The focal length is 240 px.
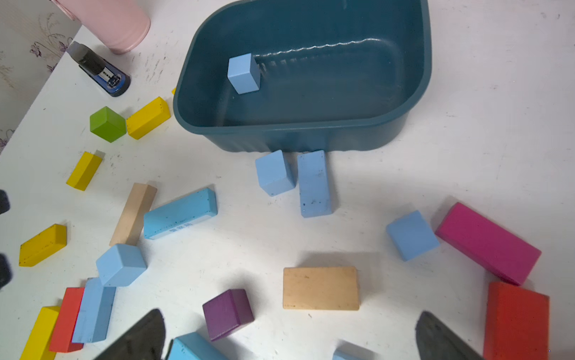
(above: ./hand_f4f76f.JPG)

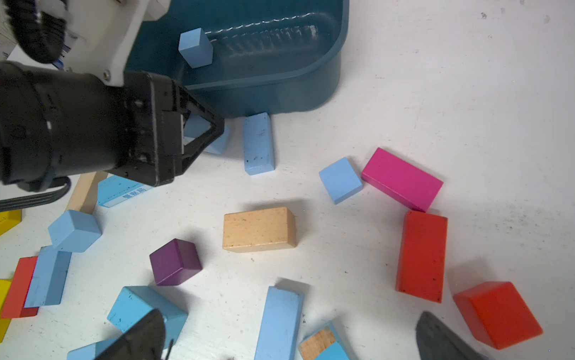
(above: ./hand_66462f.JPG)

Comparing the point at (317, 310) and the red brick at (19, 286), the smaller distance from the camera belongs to the point at (317, 310).
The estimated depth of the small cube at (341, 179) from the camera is 9 in.
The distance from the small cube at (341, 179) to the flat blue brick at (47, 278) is 13 in.
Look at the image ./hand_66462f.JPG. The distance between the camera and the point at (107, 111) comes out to 6 in.
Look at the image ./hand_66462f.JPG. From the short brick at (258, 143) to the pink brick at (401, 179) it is 6 in.
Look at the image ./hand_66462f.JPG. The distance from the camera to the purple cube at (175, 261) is 8 in.
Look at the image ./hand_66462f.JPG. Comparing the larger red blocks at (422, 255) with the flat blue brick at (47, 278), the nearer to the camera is the larger red blocks.
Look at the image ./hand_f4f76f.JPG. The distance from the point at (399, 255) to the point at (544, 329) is 4 in.
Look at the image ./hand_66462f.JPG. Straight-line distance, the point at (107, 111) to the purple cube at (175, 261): 5 in.
